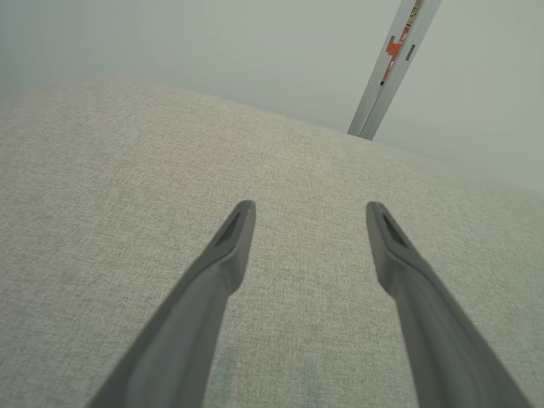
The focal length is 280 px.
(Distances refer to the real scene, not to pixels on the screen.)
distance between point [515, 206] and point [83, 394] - 51 centimeters
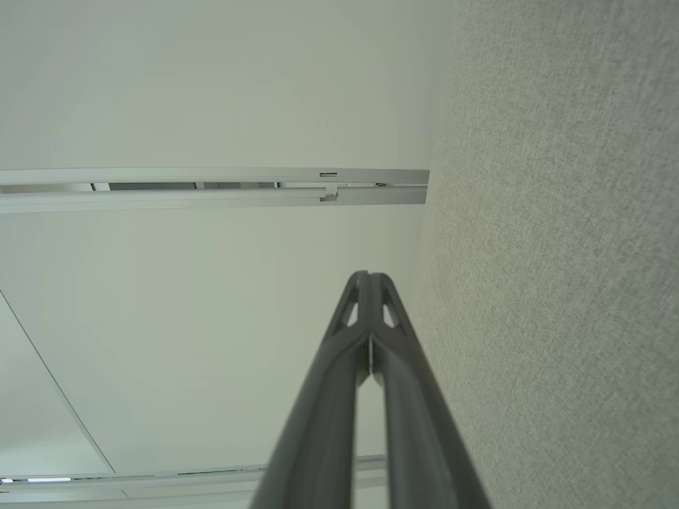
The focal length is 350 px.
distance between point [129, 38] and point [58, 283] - 45 centimeters
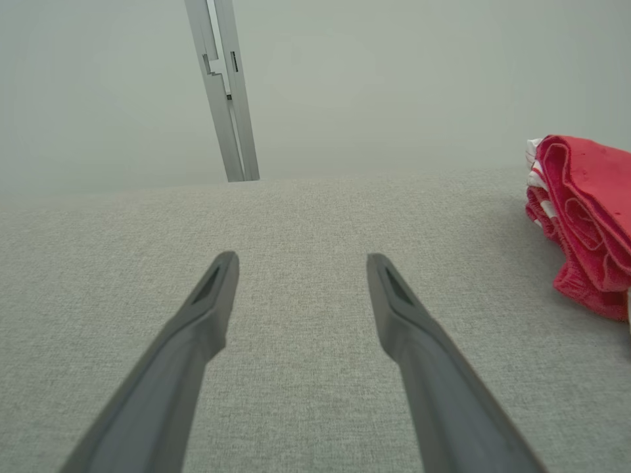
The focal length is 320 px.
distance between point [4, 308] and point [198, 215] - 19 centimeters
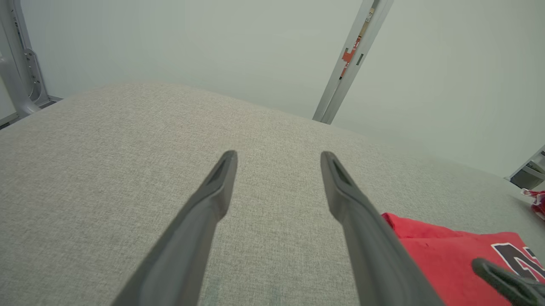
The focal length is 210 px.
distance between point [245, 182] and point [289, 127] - 17 centimeters
